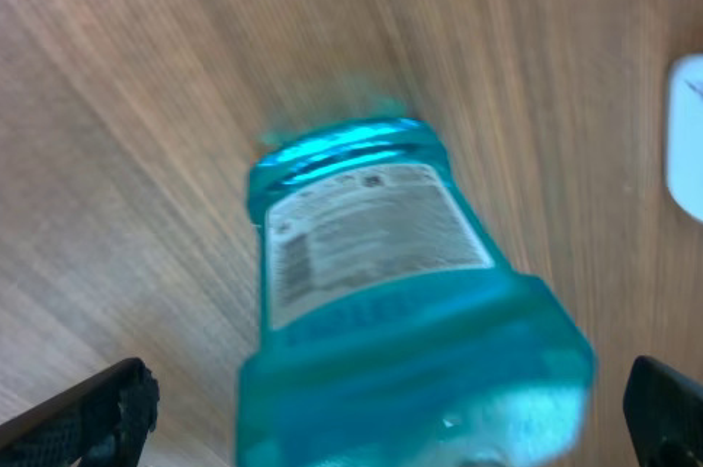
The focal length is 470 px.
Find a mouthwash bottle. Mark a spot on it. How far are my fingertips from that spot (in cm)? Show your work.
Where the fingertips would meet: at (385, 383), depth ≈ 9.5 cm
Mouthwash bottle: at (416, 376), depth ≈ 9.8 cm
Forward = object depth - fingertip depth = 9.8 - 9.5 = 0.3 cm
Right of the fingertips ≈ 0.6 cm
Down from the fingertips ≈ 0.0 cm
Distance = √(forward² + right² + down²) = √(0.3² + 0.6² + 0.0²) = 0.7 cm
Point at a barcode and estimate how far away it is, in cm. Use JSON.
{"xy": [294, 266], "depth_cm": 13.5}
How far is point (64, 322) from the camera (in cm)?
21.3
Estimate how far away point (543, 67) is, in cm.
19.6
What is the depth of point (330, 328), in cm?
11.2
